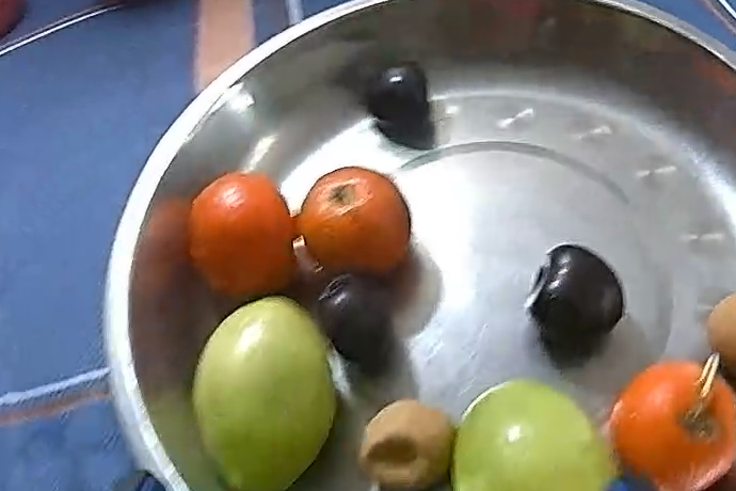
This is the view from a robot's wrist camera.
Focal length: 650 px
Measuring how far the green fruit located at (262, 374) is from the small dark round plum located at (576, 301), with the tape's end hooked on the small dark round plum located at (576, 301), which way does the tape run across the photo: right or left? Format: JSON
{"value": "left"}
Suppose I flip the picture like a mirror. Where does the small dark round plum located at (576, 301) land relative to the small dark round fruit located at (351, 306): left or right? Format: JSON
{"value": "left"}
After flipping this image so top swaps with bottom, is the metal bowl located at (594, 123) on the left or right? Format: JSON
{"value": "right"}
